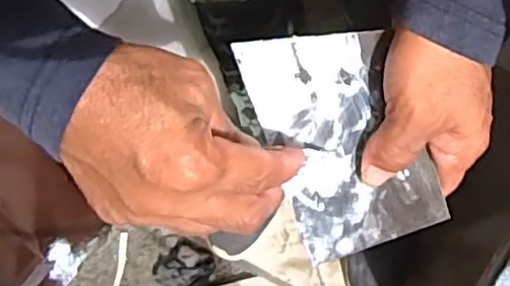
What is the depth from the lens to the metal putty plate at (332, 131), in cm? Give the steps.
Edge pixels: (299, 36), (375, 247)
Physical size across the view ≈ 13.3 cm
Apparent size = √((375 - 299)² + (247 - 36)²) = 224 px
Focal length ≈ 650 px
Distance = focal length · physical size / apparent size = 650 · 13.3 / 224 = 38.6 cm
